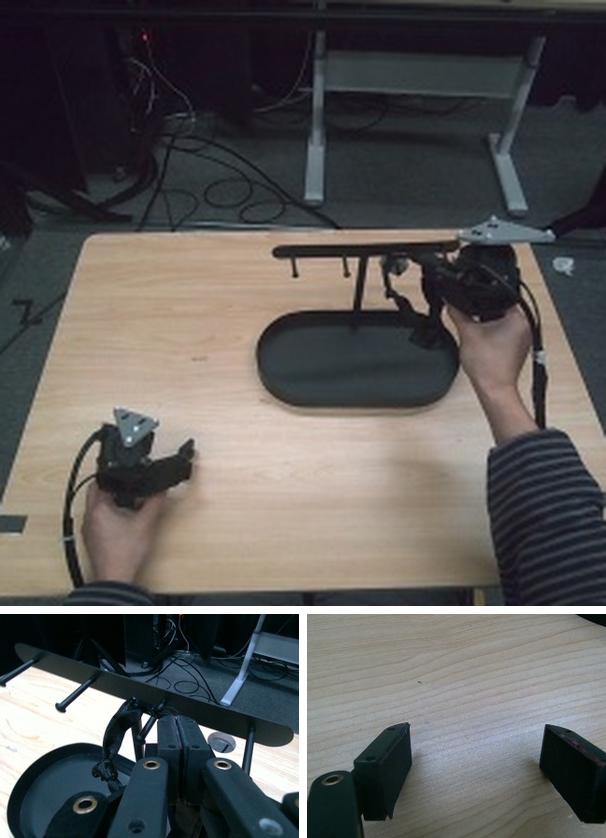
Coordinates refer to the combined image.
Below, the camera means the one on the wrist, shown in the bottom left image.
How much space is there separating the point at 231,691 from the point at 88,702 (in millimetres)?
1257

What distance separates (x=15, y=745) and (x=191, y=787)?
385mm

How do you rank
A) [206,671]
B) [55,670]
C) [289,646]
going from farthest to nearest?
[206,671]
[289,646]
[55,670]

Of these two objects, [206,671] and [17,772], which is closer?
[17,772]

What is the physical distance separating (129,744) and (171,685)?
1.271 metres

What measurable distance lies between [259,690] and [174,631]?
867mm

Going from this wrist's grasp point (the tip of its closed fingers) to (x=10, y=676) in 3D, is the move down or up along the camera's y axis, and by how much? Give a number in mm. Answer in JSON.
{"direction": "up", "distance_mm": 49}

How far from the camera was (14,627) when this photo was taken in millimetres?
1040

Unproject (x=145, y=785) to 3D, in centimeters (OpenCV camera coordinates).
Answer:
(-0.1, 1.8, 6.2)

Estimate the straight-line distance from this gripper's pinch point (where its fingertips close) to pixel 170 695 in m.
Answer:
0.045

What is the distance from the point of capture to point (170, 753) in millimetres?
81

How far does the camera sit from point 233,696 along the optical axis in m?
1.404

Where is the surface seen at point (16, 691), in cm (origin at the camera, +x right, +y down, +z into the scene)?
(-30.8, -8.1, 48.2)

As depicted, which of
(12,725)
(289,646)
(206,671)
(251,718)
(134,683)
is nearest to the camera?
(251,718)

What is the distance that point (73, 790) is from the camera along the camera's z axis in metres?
0.303

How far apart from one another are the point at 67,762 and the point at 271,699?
1.499 meters

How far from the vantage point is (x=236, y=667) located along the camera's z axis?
5.621 feet

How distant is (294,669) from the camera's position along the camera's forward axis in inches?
64.92

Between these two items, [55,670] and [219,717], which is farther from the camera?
[55,670]

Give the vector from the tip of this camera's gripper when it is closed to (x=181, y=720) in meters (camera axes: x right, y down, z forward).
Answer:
(0.004, -0.009, -0.003)

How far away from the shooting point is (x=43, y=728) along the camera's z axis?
1.300 feet

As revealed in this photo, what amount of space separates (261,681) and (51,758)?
167.0cm

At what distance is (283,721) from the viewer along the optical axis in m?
1.262

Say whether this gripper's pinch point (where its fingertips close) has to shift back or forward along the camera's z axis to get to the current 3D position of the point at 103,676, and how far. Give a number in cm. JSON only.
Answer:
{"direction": "forward", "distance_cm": 5.4}

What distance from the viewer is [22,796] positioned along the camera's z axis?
0.293m

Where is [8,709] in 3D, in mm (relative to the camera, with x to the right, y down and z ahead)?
(-295, -34, 438)

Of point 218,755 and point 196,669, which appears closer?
point 218,755
